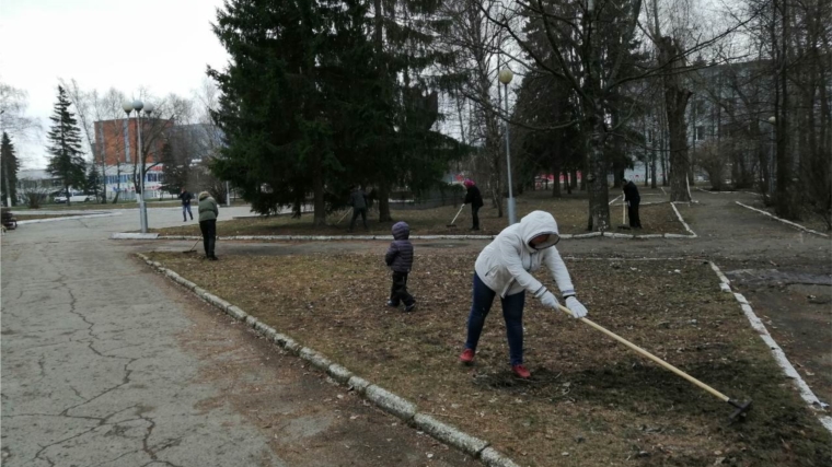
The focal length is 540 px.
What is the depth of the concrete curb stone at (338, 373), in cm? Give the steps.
Opposite edges: (328, 366), (349, 379)
Actual size: about 23.5 cm
Apparent size = sqrt((349 - 328)^2 + (379 - 366)^2) = 25 px
Distance = focal length * actual size / apparent size = 540 * 23.5 / 25 = 507.6 cm
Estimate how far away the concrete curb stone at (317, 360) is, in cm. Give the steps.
Opposite edges: (300, 349), (328, 367)
Actual size: about 35.4 cm
Apparent size = sqrt((328 - 300)^2 + (367 - 349)^2) = 33 px
Distance = focal length * actual size / apparent size = 540 * 35.4 / 33 = 579.3 cm
